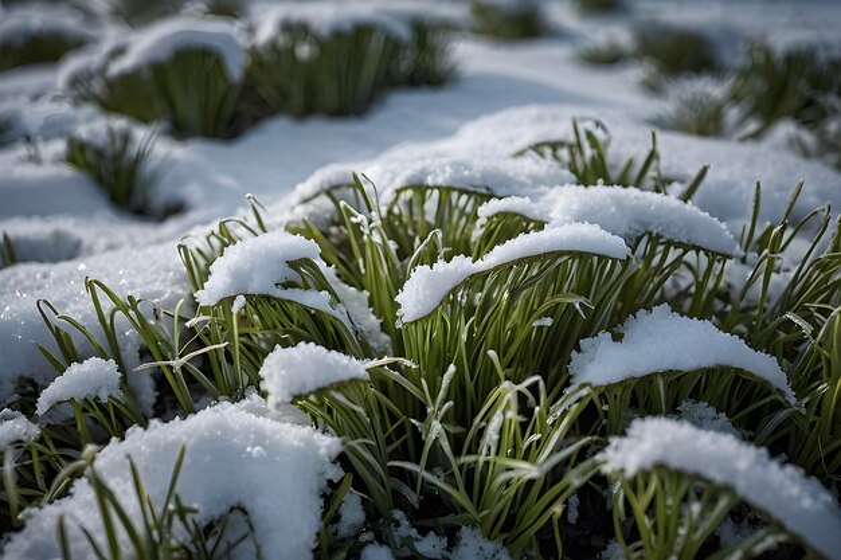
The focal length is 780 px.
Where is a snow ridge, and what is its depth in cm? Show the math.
Location: (669, 352)
Edges: (575, 352), (777, 363)
Size in pixels = sqrt((777 - 575)^2 + (363 - 352)^2) = 202 px
Actual size: about 8.5 cm
Depth = focal length * actual size / size in pixels = 780 * 8.5 / 202 = 32.8 cm
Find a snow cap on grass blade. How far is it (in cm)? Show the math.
Location: (621, 215)
Edges: (484, 204), (734, 239)
Size in pixels = sqrt((734 - 484)^2 + (239 - 204)^2) = 252 px
Actual size: about 11.9 cm
Depth = focal length * actual size / size in pixels = 780 * 11.9 / 252 = 36.8 cm
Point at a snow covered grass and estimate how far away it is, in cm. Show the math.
Location: (116, 164)
Edges: (75, 133), (153, 208)
Size in pixels = sqrt((153 - 75)^2 + (208 - 133)^2) = 108 px
Actual size: about 8.7 cm
Depth = focal length * actual size / size in pixels = 780 * 8.7 / 108 = 62.8 cm
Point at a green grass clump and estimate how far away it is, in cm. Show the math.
Location: (323, 70)
Edges: (246, 81), (398, 58)
Size in pixels = sqrt((398 - 246)^2 + (81 - 58)^2) = 154 px
Actual size: about 14.8 cm
Depth = focal length * actual size / size in pixels = 780 * 14.8 / 154 = 75.0 cm
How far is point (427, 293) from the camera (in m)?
0.330
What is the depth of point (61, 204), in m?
0.599
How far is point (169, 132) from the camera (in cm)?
73.3
